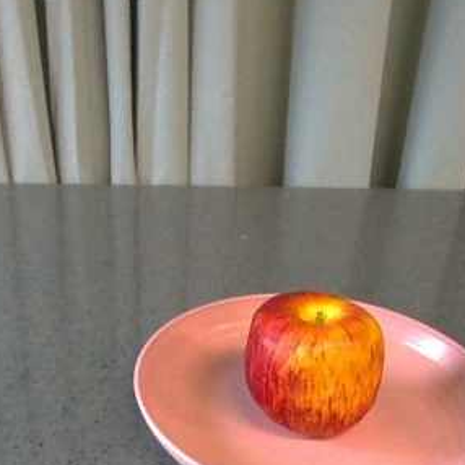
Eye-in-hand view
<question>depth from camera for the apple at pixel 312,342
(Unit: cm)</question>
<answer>30.8</answer>
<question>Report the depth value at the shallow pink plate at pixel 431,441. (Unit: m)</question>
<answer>0.336</answer>
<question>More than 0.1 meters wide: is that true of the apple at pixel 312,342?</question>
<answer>no</answer>
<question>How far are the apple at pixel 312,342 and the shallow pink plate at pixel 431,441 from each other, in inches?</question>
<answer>3.6</answer>
